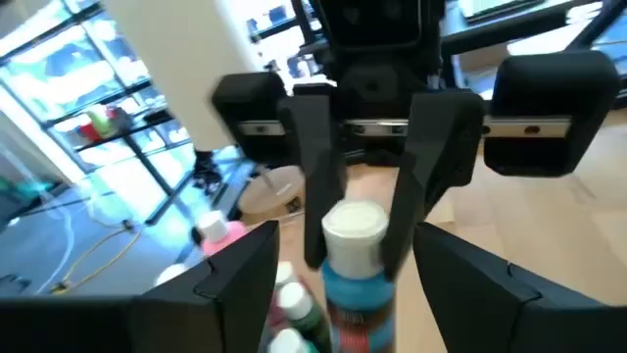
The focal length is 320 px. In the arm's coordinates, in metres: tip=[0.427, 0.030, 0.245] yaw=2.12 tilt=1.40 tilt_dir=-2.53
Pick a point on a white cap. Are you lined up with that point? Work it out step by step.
White cap: pixel (353, 246)
Where the gripper would land if lowered straight down: (362, 276)
Offset right in the image ≈ 0.000 m
Offset up in the image ≈ 0.004 m
Image right, in the arm's axes = (cos(yaw), sin(yaw)) = (cos(2.12), sin(2.12)) = (-0.522, 0.853)
Image up, in the arm's axes = (-sin(yaw), cos(yaw)) = (-0.853, -0.522)
Move = offset right × image right + offset up × image up = 0.000 × (-0.522, 0.853) + 0.004 × (-0.853, -0.522) = (-0.003, -0.002) m
Goal = tip + move = (0.427, 0.030) + (-0.003, -0.002) = (0.424, 0.028) m
Distance to move = √((-0.003)² + (-0.002)²) = 0.004 m
Lined up (within 0.02 m)? 0.004 < 0.02, so yes
